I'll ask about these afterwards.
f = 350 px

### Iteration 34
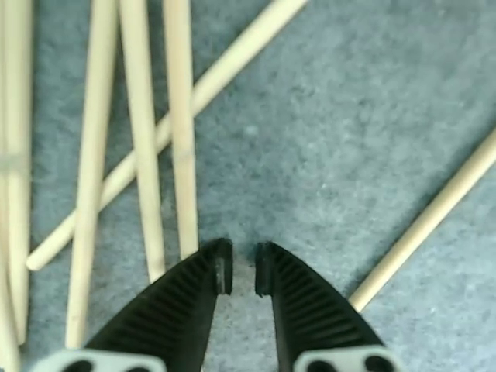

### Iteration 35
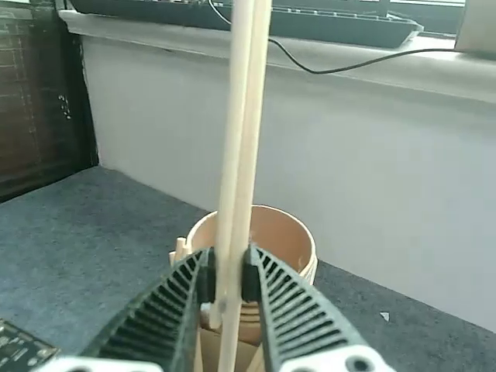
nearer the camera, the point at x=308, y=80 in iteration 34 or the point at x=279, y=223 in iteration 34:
point at x=308, y=80 in iteration 34
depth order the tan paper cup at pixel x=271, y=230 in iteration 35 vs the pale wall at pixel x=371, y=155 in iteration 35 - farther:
pale wall
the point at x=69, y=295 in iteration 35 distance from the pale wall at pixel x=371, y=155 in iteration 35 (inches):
14
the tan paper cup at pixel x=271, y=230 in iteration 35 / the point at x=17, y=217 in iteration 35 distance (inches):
18
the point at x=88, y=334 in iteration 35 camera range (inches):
14
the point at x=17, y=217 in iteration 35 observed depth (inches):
20
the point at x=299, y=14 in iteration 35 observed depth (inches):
13
